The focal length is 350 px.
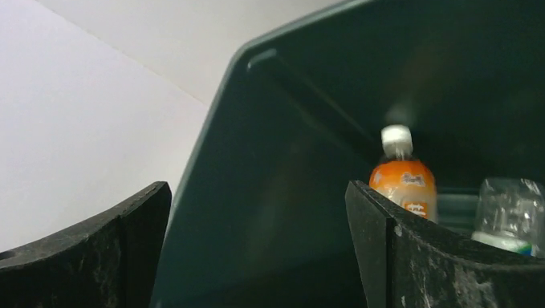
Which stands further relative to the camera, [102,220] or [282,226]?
[282,226]

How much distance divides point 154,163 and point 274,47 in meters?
0.56

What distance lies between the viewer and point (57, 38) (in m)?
0.65

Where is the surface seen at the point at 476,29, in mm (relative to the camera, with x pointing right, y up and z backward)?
(139, 85, -233)

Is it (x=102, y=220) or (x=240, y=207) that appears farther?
(x=240, y=207)

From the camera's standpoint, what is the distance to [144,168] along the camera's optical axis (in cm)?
78.0

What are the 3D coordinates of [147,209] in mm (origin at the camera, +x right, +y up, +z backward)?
(-43, -19, -121)

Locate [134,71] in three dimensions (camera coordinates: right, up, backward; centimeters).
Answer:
(-30.2, 18.0, -75.5)

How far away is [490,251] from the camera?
0.07m

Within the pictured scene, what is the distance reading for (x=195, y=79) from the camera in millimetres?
733

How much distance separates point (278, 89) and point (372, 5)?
137mm

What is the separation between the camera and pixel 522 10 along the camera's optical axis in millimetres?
208

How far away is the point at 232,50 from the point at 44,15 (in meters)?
0.39

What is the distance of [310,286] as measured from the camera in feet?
1.25

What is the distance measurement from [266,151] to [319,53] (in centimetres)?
10.9

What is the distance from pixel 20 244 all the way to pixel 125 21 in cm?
44.9

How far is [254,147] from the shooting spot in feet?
1.12

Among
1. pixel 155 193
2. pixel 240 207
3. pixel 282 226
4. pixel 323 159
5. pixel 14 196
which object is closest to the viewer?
pixel 155 193

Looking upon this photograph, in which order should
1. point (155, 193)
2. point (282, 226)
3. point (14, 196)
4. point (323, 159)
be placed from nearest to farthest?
point (155, 193) → point (282, 226) → point (323, 159) → point (14, 196)

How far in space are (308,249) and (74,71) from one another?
1.919 ft

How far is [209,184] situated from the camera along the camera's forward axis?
0.31 meters

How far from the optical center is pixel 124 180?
75.3cm

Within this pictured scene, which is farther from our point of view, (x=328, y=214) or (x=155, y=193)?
(x=328, y=214)
